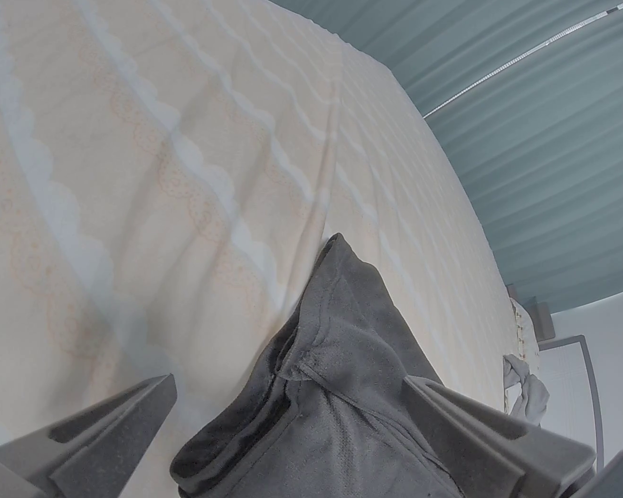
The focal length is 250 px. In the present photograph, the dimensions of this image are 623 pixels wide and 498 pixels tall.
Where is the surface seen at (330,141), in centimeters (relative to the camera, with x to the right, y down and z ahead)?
(2.1, -11.4, 25.2)

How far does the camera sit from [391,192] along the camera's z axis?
319 millimetres

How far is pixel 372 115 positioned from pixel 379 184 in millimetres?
202

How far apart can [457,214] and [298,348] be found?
702 mm

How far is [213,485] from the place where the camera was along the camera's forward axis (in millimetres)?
66

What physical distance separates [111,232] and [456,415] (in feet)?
0.473

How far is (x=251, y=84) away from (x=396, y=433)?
0.314 m

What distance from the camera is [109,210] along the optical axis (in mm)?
87

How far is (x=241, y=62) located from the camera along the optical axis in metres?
0.205

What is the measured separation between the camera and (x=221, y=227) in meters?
0.125

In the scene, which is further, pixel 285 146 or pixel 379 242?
pixel 379 242

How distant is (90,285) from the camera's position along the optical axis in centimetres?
7.2

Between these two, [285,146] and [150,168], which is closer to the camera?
[150,168]

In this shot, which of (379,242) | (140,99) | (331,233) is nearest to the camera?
(140,99)

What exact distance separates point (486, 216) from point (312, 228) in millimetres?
1691

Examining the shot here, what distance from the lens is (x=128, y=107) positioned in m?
0.108

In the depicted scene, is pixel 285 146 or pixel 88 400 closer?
pixel 88 400

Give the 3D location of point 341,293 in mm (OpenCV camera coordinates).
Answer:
(19, 28, 154)

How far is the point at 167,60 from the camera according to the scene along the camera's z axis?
14.0cm

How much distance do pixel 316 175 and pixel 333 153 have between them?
48 mm

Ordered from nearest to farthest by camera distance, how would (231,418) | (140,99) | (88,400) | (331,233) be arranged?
(88,400) < (231,418) < (140,99) < (331,233)

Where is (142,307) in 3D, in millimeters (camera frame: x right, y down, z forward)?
(-69, 23, 85)

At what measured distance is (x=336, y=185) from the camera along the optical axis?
22.8cm
